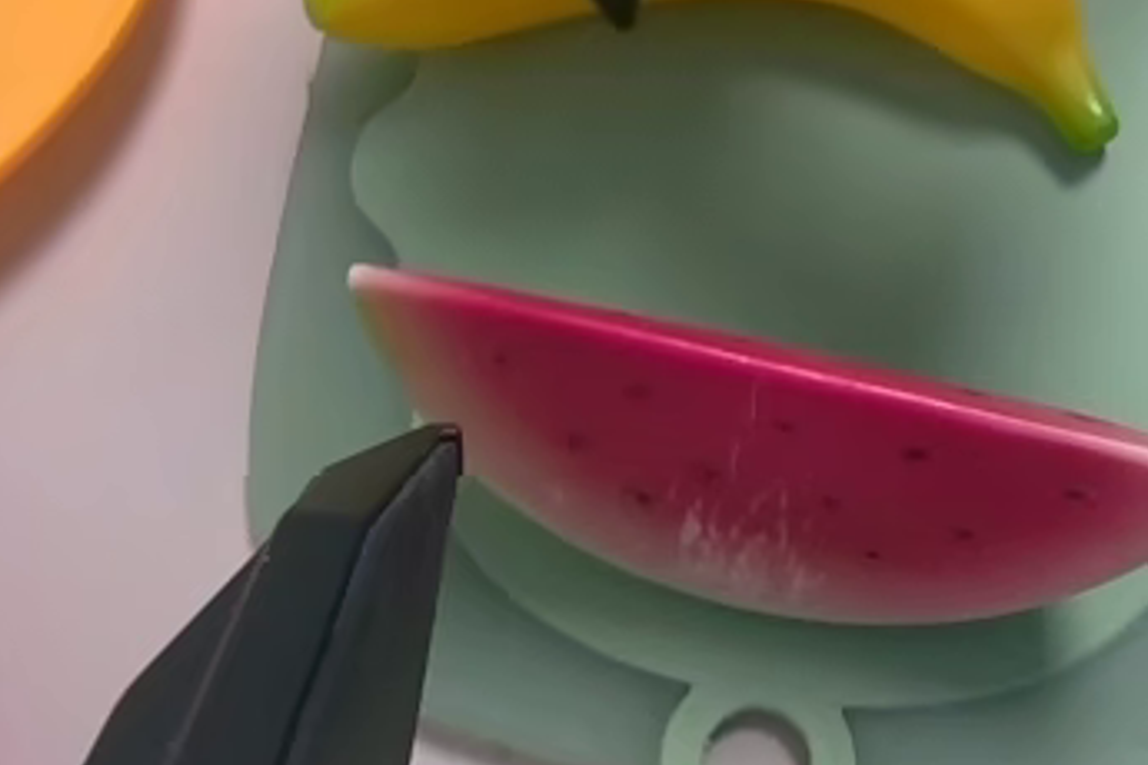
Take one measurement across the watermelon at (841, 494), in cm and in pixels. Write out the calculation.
Actual size: about 10.8 cm
Edges: (413, 397), (1146, 564)
Apparent size = sqrt((1146 - 413)^2 + (564 - 397)^2) = 752 px
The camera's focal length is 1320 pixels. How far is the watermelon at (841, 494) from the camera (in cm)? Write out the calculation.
Depth = focal length * actual size / apparent size = 1320 * 10.8 / 752 = 19.0 cm
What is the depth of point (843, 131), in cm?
25.5
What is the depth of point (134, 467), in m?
0.247
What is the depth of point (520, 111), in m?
0.260
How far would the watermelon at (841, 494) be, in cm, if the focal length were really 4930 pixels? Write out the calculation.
Depth = focal length * actual size / apparent size = 4930 * 10.8 / 752 = 70.8 cm
